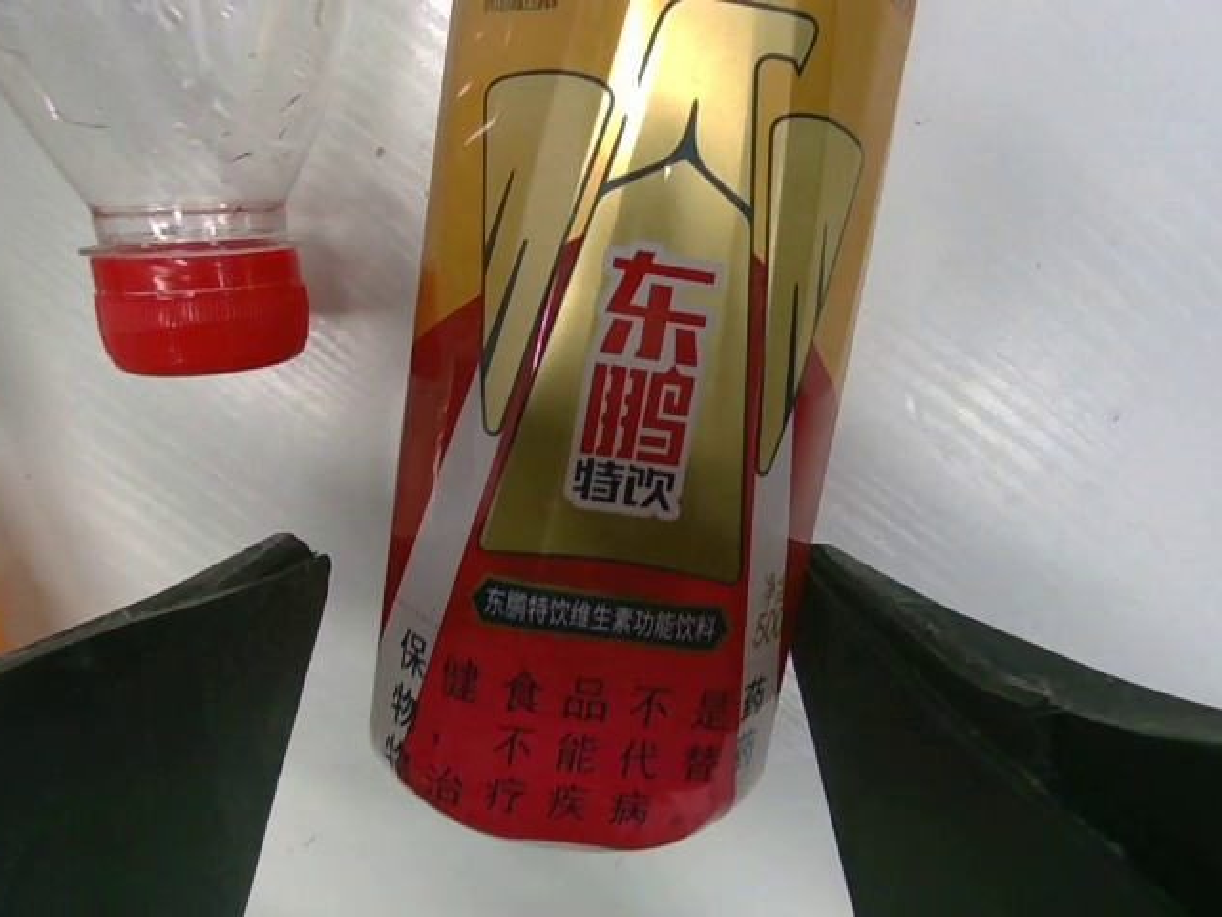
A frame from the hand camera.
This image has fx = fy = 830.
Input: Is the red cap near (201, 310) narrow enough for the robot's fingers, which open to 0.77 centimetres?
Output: No
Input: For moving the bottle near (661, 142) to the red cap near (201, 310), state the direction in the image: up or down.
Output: Down
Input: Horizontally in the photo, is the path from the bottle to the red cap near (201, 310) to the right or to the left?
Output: Left
